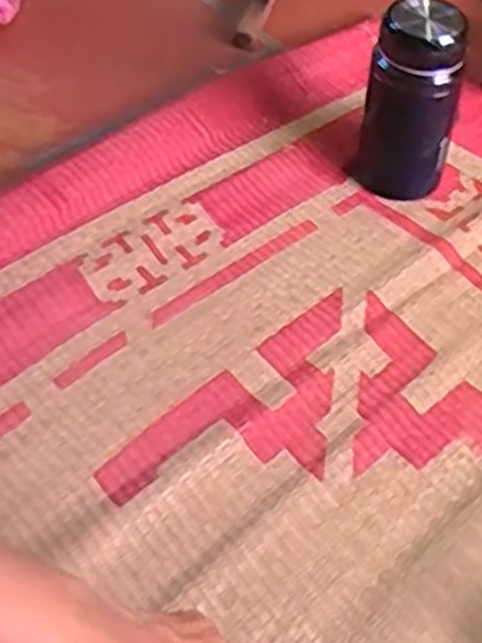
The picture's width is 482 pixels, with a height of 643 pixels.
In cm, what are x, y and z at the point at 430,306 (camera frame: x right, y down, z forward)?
(18.5, -1.5, 80.9)

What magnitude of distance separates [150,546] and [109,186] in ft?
1.224

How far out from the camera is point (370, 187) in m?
0.901

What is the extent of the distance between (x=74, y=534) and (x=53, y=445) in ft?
0.261

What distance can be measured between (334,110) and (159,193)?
0.246 metres

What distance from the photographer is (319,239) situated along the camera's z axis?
0.857 meters

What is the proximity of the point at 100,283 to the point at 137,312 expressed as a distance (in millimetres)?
50

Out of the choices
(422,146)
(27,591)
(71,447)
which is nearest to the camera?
(27,591)

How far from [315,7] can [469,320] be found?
52.3 cm

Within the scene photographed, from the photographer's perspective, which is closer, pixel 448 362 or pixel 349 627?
pixel 349 627

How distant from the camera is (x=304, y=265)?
0.837 m

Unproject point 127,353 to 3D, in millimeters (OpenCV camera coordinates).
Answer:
(-98, 24, 780)

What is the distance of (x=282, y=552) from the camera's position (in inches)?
26.57

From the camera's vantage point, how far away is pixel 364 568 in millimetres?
667

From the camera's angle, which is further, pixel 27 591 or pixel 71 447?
pixel 71 447

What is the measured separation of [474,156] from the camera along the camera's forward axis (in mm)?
922

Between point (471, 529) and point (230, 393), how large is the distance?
0.751 ft

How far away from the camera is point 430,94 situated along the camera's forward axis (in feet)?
2.558

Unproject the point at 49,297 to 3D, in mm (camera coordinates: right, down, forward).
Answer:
(-176, -26, 818)

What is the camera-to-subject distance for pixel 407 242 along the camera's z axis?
2.802ft

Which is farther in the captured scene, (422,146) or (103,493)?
(422,146)

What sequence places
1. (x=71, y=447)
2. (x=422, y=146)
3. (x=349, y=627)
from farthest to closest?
1. (x=422, y=146)
2. (x=71, y=447)
3. (x=349, y=627)

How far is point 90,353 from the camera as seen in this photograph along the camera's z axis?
781mm
